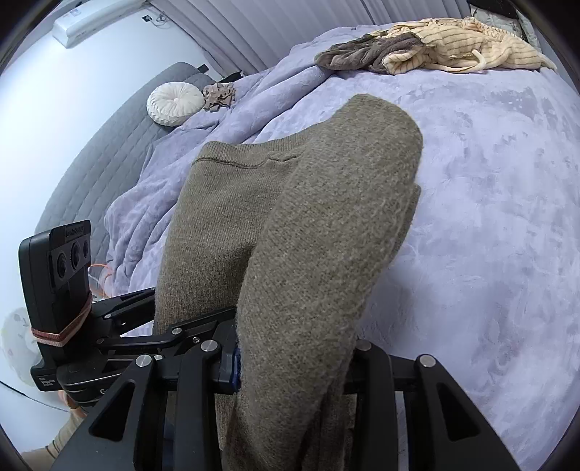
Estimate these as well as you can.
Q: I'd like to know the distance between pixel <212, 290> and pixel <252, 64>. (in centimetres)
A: Around 217.8 centimetres, point to point.
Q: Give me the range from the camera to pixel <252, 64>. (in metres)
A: It's roughly 1.505 metres from the lens.
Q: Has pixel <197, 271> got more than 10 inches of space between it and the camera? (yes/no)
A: no
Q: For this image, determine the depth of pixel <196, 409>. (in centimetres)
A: About 4.9 centimetres.
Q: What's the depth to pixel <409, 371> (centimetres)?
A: 6.6 centimetres.
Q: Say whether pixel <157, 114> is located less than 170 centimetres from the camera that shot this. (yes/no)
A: yes
